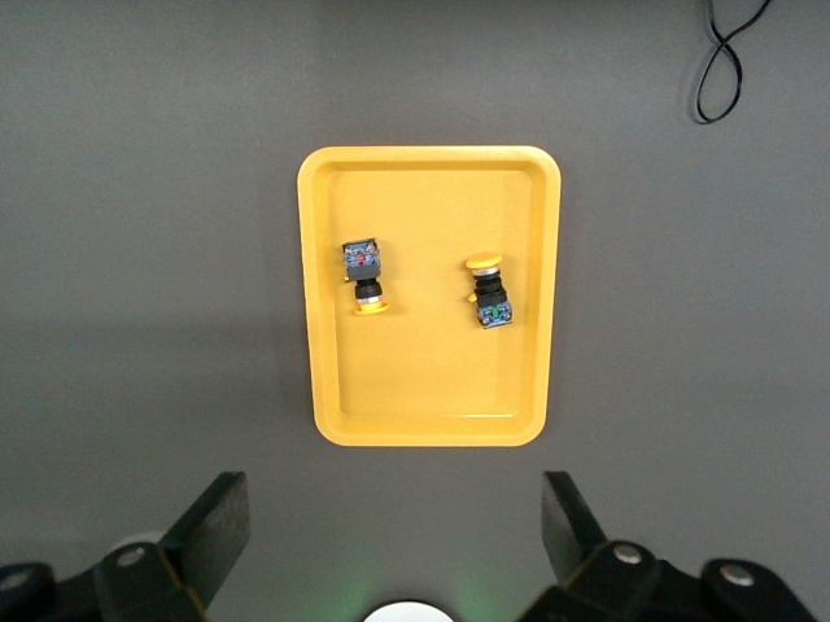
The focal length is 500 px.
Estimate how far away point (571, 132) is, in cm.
51.4
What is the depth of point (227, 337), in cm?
58.5
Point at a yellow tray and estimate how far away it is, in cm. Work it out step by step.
Pixel: (413, 375)
Opposite edges: (429, 147), (429, 445)
Span in pixels = 445 - 147 = 298 px
Actual span: about 33.1 cm
Depth = focal length * actual span / span in pixels = 500 * 33.1 / 298 = 55.5 cm
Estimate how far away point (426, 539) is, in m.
0.65
